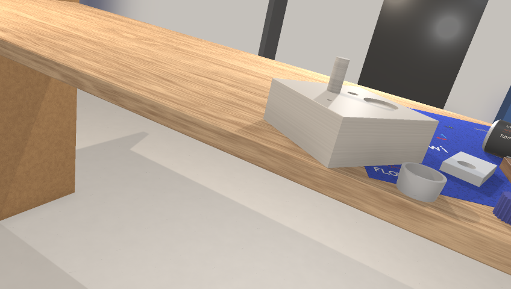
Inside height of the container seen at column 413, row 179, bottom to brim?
1.7 cm
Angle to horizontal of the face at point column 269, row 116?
90 deg
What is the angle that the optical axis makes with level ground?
21 deg
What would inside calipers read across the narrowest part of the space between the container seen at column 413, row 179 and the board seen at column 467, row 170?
7.9 cm
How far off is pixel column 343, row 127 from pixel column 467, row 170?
17.8 cm
